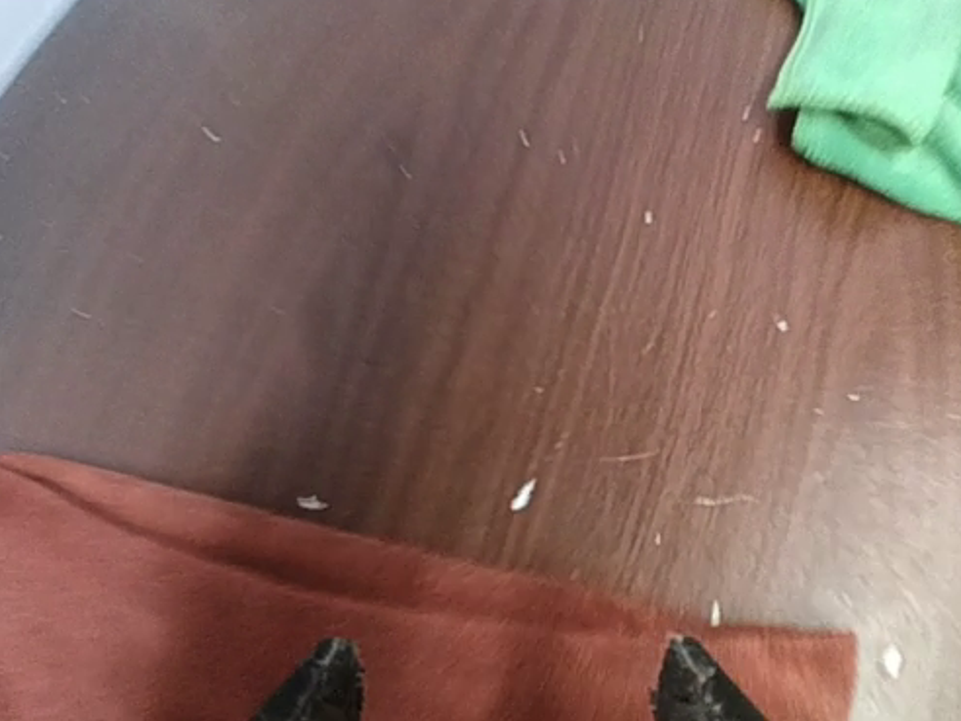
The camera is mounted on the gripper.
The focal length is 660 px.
- Which half of the photo could you skip when looking for the part of the rust-brown terry cloth towel at (124, 616), right or left?
- Right.
- Turning the image 90 degrees clockwise, in which half would the green towel at (944, 75) land, bottom or top?
- Bottom.
